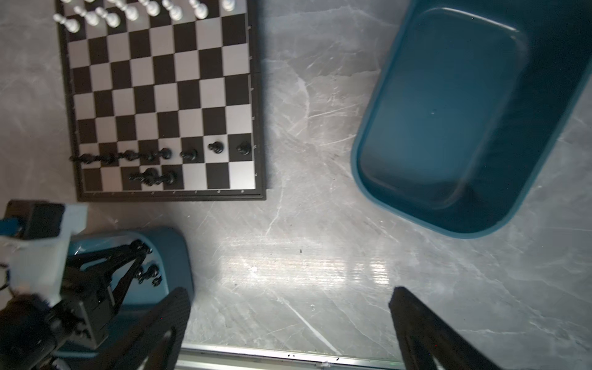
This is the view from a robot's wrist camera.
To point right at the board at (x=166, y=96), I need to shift 17.0 cm to the left and 5.3 cm up.
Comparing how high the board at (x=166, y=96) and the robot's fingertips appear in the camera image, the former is higher.
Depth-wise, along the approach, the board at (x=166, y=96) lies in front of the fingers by 25.4 cm.
